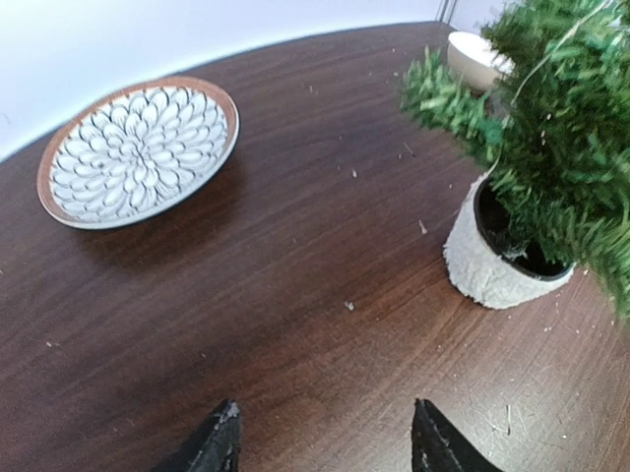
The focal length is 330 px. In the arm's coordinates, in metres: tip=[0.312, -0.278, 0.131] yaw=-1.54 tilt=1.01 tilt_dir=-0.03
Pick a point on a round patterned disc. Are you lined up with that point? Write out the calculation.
Round patterned disc: at (148, 145)
Going straight down, the gripper lands at: (308, 429)
Gap right in the picture ≈ -0.172 m
Gap up in the picture ≈ 0.239 m
Picture right, in the arm's axes = (cos(yaw), sin(yaw)) = (cos(-1.54), sin(-1.54)) = (0.031, -1.000)
Picture up, in the arm's axes = (-sin(yaw), cos(yaw)) = (1.000, 0.031)
Move = gap right × picture right + gap up × picture up = -0.172 × (0.031, -1.000) + 0.239 × (1.000, 0.031) = (0.234, 0.179) m
Goal = tip + move = (0.312, -0.278) + (0.234, 0.179) = (0.546, -0.099) m
Distance to move = √(0.234² + 0.179²) = 0.295 m
Lined up (within 0.02 m)? 0.295 ≥ 0.02, so no
